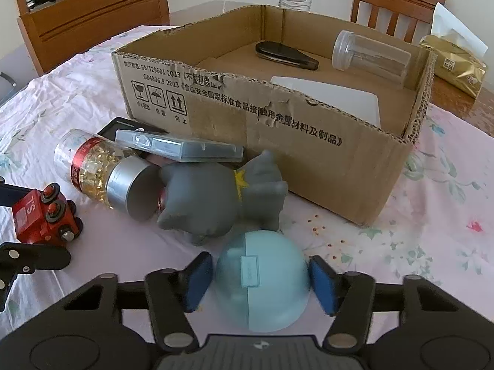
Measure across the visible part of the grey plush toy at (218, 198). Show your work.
True span ≈ 7.0 cm
Endpoints: (162, 207), (288, 189)
Span in the image = √((288 - 162)² + (207 - 189)²) = 127 px
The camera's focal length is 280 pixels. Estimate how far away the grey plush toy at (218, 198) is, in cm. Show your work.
Distance from the camera = focal length · true span / span in the image = 280 · 7.0 / 127 = 15.4 cm
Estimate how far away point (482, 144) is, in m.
0.257
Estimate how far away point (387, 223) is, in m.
0.183
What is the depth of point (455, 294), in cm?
14.7
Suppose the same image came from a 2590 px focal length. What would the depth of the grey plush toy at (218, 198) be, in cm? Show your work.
Distance from the camera = focal length · true span / span in the image = 2590 · 7.0 / 127 = 142.8 cm
